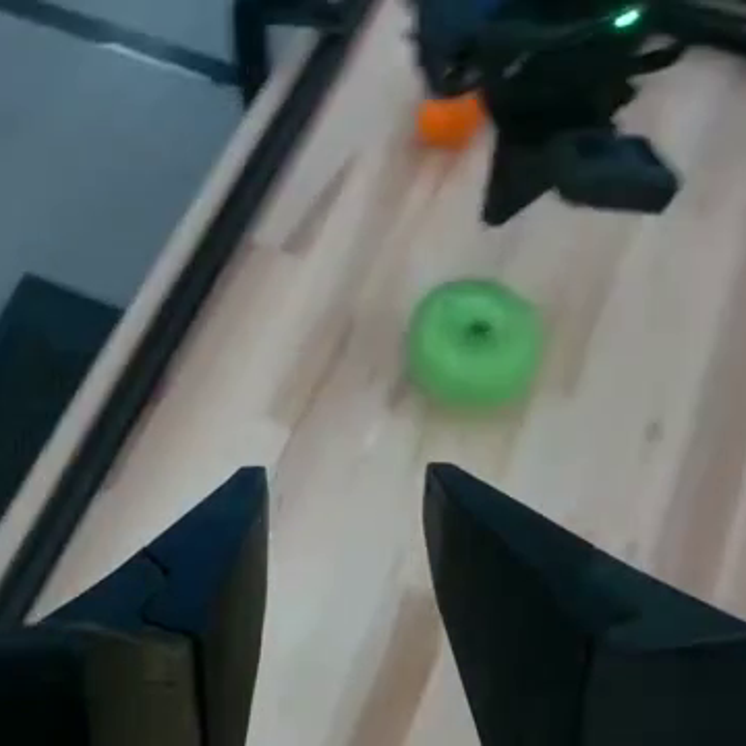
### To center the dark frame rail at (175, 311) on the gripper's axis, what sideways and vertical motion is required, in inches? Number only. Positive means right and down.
-3, 2

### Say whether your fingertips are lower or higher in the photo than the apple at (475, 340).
lower

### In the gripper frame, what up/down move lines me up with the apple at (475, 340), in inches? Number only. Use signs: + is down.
2

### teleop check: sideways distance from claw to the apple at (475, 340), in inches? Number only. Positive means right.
4

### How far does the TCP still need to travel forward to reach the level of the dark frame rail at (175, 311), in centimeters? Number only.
35

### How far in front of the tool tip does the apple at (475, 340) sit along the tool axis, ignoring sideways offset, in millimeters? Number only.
266

